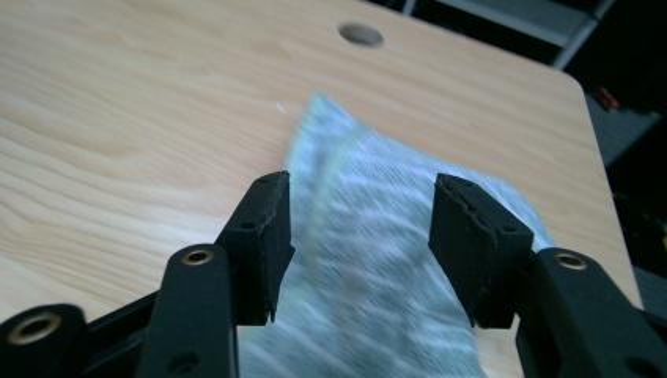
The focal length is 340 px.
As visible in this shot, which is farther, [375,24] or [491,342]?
[375,24]

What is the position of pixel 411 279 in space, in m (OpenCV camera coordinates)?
(0.042, 0.047, 0.179)

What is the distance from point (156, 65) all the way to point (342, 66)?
15.5cm

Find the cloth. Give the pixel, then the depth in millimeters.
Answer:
(370, 181), 213 millimeters

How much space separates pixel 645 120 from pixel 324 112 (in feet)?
6.682

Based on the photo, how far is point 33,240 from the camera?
0.545ft

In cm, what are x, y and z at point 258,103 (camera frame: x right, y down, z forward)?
(-5.6, -6.6, 26.0)

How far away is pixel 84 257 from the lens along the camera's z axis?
0.165 m

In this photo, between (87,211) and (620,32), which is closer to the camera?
(87,211)

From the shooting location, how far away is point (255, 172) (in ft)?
0.711

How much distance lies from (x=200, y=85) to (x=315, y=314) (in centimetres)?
19.4

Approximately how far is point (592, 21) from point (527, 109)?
141.5 cm

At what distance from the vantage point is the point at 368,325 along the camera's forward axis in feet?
0.539

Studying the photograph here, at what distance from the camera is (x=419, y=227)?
19.8 centimetres

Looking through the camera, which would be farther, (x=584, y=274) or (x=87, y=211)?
(x=87, y=211)

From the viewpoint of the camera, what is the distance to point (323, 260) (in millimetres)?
182

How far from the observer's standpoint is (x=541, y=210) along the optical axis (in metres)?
0.243

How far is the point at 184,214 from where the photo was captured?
0.622ft
